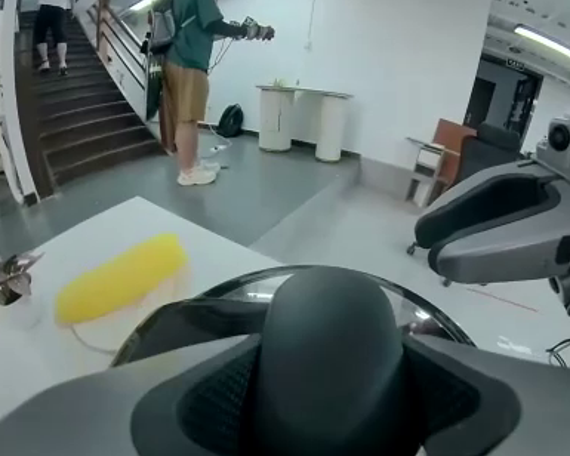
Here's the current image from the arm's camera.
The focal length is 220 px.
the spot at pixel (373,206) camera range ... 2.07 metres
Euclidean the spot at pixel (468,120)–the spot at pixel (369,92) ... 3.53 metres
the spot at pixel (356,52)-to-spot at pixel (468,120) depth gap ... 1.60 metres
